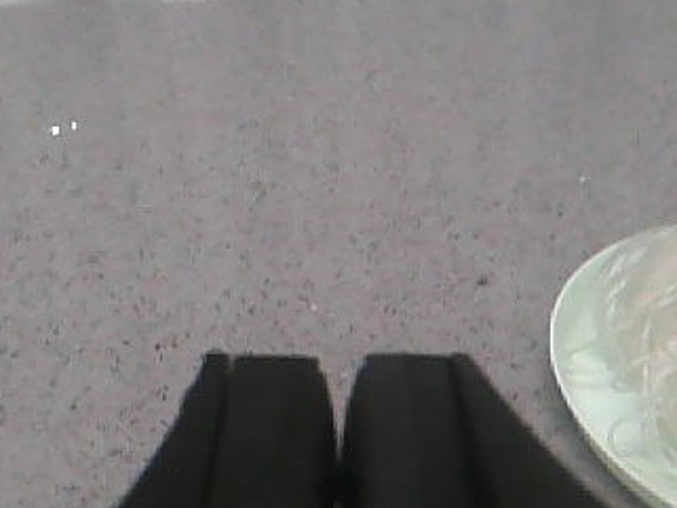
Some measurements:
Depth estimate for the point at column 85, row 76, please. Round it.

The depth is 26 inches.

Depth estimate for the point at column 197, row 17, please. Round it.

The depth is 28 inches.

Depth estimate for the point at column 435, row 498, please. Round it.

The depth is 4 inches.

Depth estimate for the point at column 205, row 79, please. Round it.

The depth is 25 inches.

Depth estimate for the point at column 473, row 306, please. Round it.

The depth is 18 inches.

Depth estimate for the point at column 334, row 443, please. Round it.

The depth is 4 inches.

